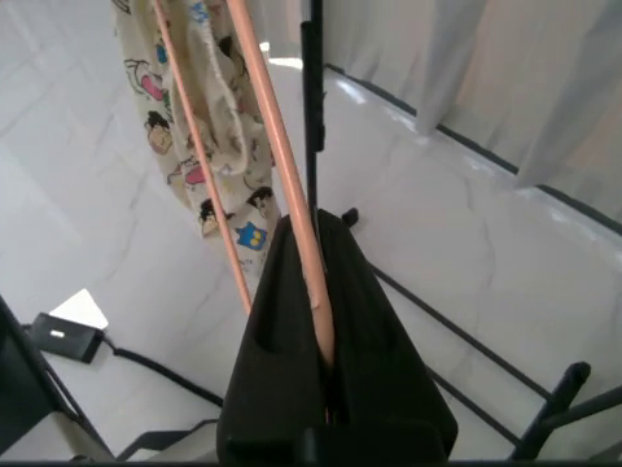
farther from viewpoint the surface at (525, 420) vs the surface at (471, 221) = surface at (471, 221)
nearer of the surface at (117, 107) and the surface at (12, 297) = surface at (12, 297)
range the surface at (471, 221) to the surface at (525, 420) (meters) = 0.59
